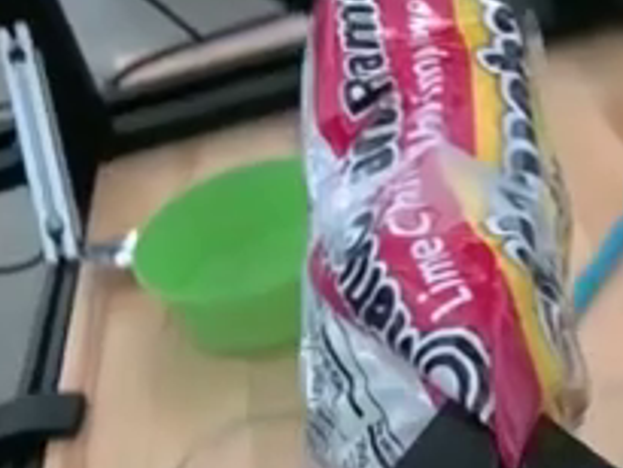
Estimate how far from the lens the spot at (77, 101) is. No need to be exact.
About 68 centimeters

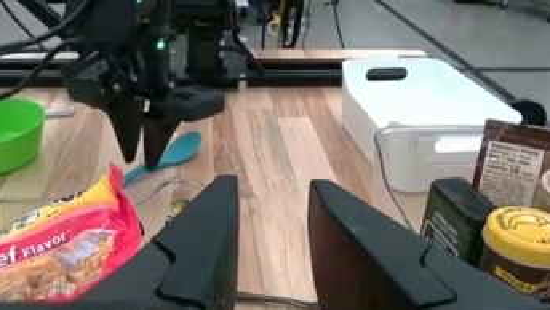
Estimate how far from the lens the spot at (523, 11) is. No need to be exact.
About 475 centimeters

